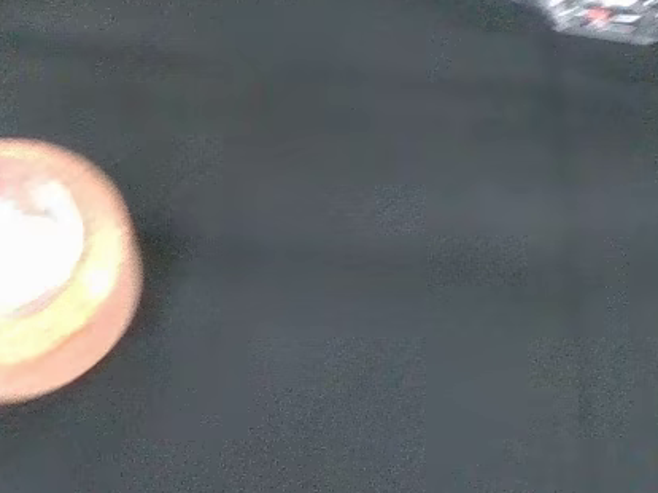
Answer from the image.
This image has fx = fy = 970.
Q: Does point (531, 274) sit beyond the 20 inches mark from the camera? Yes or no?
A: no
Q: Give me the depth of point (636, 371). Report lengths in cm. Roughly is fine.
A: Its depth is about 33 centimeters.
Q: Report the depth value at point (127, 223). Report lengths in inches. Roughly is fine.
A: It's 13 inches away.
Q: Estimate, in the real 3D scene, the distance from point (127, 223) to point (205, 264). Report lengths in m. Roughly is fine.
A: Somewhere around 0.03 meters.
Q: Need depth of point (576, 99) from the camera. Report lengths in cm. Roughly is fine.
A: About 38 centimeters from the camera.
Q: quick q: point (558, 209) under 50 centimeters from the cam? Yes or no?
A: yes
